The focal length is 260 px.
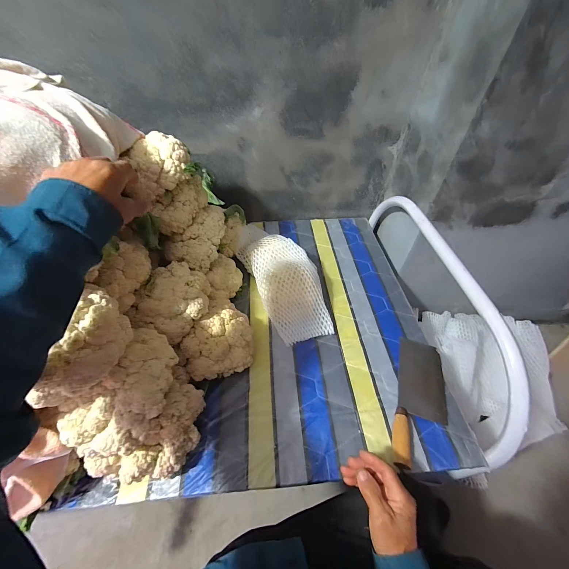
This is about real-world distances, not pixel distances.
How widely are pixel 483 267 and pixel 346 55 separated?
99.6 cm

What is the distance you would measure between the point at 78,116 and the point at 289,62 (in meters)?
0.508

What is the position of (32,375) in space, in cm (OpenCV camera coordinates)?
(-23.4, 8.4, 24.4)

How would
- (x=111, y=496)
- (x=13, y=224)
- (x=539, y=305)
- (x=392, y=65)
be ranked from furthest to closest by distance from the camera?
(x=539, y=305) → (x=392, y=65) → (x=111, y=496) → (x=13, y=224)

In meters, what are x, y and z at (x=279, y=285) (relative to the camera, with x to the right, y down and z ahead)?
(-0.012, 0.001, 0.665)

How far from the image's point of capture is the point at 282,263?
70.6 cm

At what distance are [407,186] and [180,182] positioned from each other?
68.5 centimetres

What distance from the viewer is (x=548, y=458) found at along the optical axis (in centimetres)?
81.8

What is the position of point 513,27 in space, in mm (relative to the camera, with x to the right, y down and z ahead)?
(411, -462, 472)

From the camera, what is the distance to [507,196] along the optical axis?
747 millimetres

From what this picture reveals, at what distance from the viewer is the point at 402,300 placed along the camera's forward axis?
76.0cm

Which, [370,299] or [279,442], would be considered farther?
[370,299]

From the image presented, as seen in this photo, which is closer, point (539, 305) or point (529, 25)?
point (529, 25)

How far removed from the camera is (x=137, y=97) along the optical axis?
0.678m

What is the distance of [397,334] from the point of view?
0.676 metres

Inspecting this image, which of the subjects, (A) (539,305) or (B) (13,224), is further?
(A) (539,305)

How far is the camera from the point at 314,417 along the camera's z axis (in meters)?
0.537

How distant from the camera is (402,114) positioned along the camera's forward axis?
0.786 m

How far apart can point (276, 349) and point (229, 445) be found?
22.1cm

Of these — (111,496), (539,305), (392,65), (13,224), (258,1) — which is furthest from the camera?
(539,305)

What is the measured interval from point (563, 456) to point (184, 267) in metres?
1.249

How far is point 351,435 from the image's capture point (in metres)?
0.518

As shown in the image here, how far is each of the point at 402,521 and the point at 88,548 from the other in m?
0.835
